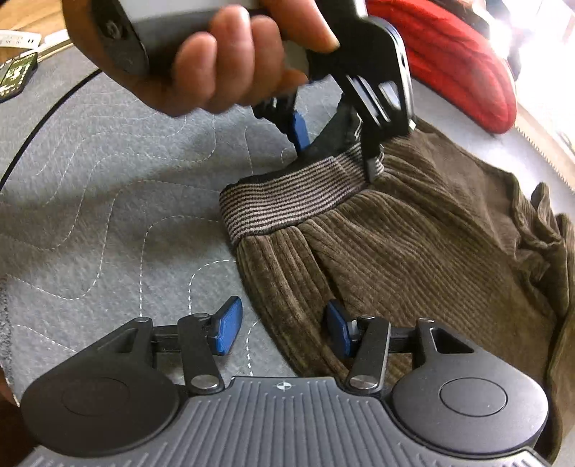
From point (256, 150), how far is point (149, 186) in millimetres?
113

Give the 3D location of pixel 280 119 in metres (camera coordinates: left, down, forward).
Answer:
(0.008, -0.121, 0.236)

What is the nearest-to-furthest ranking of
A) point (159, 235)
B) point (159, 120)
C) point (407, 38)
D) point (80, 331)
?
point (80, 331), point (159, 235), point (159, 120), point (407, 38)

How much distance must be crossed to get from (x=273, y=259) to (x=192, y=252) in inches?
2.38

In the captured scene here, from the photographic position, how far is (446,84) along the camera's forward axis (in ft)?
2.010

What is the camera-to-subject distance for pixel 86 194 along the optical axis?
19.4 cm

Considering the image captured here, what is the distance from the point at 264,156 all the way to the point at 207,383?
237mm

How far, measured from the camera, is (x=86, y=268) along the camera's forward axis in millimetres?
162

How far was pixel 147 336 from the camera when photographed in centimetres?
8.0

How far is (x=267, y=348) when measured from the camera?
167 mm

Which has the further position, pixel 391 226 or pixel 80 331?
pixel 391 226

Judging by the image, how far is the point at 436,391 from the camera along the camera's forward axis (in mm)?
53

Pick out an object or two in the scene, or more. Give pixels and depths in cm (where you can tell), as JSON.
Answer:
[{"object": "red cloth", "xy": [453, 61], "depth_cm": 55.0}, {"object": "dark green card", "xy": [14, 75]}, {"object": "pants", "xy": [413, 259]}, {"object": "waistband", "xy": [288, 205], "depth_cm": 21.3}, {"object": "mat", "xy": [90, 216], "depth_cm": 18.4}]

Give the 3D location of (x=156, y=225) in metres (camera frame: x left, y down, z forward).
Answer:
(0.103, -0.017, 0.194)

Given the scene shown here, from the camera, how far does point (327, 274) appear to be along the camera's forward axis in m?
0.193

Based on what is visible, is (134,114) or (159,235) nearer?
(159,235)

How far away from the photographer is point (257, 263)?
0.184 m

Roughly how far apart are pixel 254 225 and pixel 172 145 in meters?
0.135
